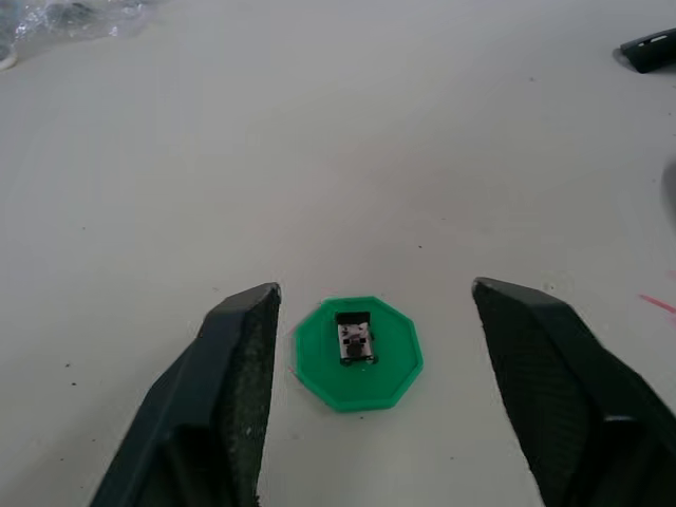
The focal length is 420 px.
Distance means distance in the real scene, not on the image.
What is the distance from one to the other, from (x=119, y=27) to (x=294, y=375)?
480 mm

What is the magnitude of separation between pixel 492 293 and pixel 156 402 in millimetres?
69

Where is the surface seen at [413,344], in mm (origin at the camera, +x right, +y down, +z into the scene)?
(28, 34, 157)

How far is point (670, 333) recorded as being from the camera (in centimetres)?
16.6

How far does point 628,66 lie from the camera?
0.362m

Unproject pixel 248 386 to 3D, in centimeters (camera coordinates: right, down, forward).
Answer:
(-1.5, 2.2, 7.0)

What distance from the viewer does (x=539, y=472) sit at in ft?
0.233

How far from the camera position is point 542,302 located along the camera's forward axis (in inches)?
2.95

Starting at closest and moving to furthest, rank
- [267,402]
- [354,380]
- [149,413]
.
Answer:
1. [149,413]
2. [267,402]
3. [354,380]

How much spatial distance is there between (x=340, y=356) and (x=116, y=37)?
46.1cm

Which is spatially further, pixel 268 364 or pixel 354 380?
pixel 354 380

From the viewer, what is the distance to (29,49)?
39.4 centimetres

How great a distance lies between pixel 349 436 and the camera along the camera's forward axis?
0.444 feet

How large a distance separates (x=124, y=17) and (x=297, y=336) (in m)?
0.478

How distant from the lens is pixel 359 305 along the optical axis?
0.558 feet

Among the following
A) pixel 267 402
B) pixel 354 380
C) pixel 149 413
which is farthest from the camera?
pixel 354 380

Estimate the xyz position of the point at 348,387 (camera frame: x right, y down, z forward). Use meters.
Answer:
(0.003, 0.046, 0.145)

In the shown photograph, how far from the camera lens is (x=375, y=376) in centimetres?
14.8

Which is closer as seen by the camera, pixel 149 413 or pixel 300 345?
pixel 149 413

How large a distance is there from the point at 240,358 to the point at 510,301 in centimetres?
5.2

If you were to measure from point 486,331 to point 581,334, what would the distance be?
0.029 meters

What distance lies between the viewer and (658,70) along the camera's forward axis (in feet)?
1.161
